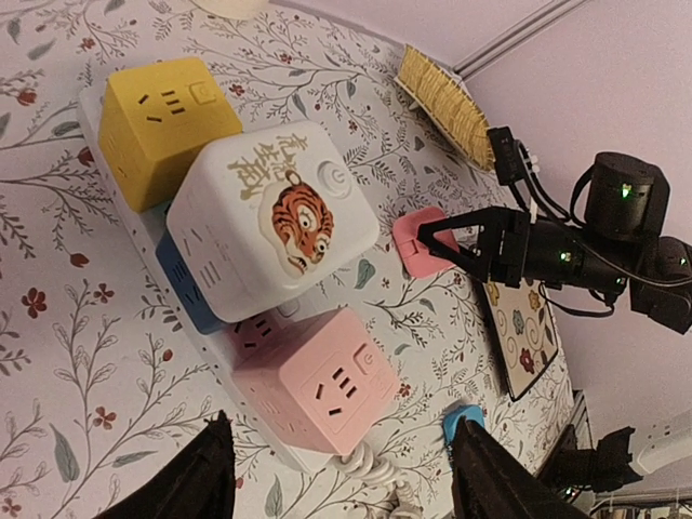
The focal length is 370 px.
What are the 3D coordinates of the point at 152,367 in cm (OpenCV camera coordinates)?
(-11.6, 6.9, 19.9)

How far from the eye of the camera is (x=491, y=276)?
309 mm

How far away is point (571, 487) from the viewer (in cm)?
42.7

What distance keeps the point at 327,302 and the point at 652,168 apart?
0.301 meters

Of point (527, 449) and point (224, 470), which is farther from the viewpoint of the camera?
point (527, 449)

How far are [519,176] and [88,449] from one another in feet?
1.277

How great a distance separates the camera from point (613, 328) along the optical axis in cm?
56.8

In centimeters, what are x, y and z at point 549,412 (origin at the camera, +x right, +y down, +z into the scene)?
(34.0, 25.9, 50.2)

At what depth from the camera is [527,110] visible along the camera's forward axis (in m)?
0.644

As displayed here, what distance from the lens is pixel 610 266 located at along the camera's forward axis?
0.261 meters

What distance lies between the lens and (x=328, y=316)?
19.3cm

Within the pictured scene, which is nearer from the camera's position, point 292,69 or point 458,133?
point 292,69

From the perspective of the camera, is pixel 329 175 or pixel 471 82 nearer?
pixel 329 175

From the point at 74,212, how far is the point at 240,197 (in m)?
0.165

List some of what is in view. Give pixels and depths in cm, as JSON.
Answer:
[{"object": "pink cube socket", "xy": [314, 389], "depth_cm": 16.5}]

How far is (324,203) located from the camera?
4.91 inches

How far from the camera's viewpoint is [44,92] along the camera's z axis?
0.623ft

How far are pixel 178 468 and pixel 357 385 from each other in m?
0.125
